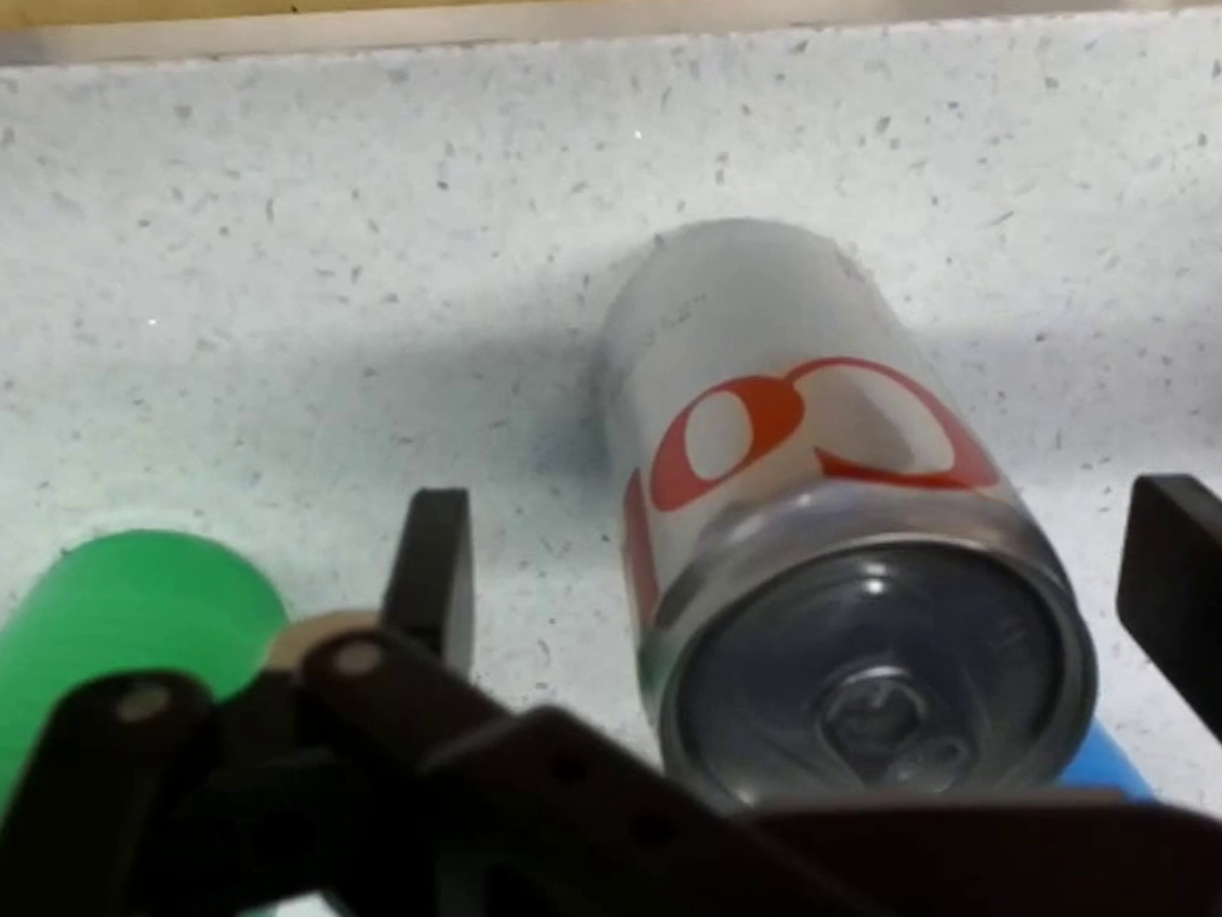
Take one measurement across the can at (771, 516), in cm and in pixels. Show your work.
Real span ~ 5.2 cm
Edge pixels: (624, 536), (1009, 485)
Apparent span = sqrt((1009 - 624)**2 + (536 - 485)**2) = 388 px
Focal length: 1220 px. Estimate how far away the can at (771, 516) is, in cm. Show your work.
Distance from the camera = focal length * real span / apparent span = 1220 * 5.2 / 388 = 16.4 cm
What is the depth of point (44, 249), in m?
0.23
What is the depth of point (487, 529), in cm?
26.3
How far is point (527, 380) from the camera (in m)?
0.25
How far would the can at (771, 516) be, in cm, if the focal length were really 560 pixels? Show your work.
Distance from the camera = focal length * real span / apparent span = 560 * 5.2 / 388 = 7.5 cm
